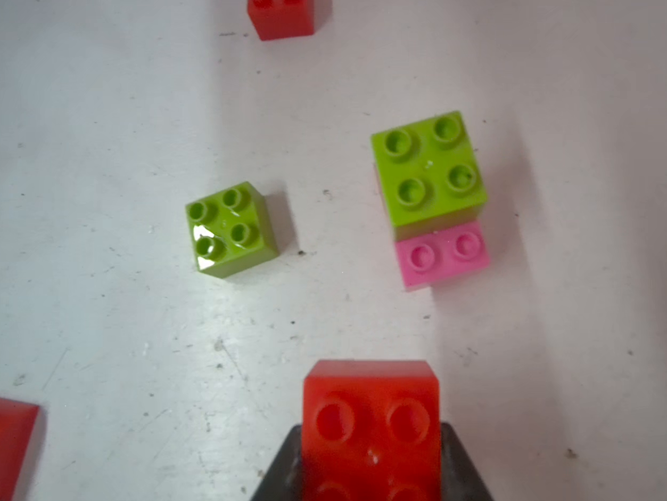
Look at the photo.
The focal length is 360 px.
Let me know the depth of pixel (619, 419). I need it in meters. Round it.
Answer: about 0.14 meters
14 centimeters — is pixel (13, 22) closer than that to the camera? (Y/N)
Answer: N
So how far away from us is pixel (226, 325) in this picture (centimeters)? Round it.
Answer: about 18 centimeters
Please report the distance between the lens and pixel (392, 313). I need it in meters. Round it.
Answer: about 0.17 meters
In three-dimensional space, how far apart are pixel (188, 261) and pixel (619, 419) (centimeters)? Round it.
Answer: about 21 centimeters
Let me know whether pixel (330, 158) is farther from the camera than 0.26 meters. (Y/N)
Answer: N
